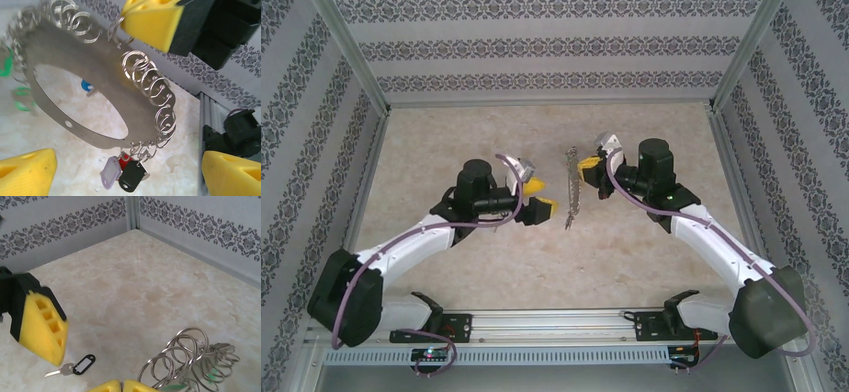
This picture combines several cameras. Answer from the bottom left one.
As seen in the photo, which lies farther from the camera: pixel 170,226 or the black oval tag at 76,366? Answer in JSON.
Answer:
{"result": "pixel 170,226"}
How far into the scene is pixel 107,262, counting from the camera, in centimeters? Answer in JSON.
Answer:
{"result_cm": 66.0}
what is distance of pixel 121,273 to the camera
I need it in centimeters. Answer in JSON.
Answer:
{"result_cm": 60.8}
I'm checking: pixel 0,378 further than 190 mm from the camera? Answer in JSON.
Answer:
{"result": true}
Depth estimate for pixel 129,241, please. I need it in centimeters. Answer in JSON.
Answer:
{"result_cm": 76.0}
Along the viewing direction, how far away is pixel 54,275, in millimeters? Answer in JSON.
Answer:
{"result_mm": 632}
